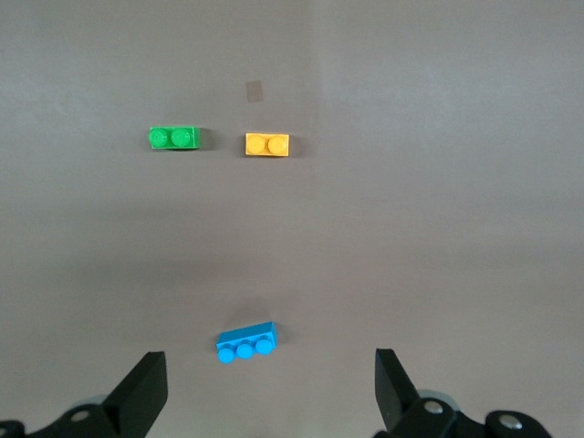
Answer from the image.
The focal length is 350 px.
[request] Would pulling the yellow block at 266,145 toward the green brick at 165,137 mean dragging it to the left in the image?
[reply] Yes.
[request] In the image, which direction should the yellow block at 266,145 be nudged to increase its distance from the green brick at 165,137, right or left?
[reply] Right.
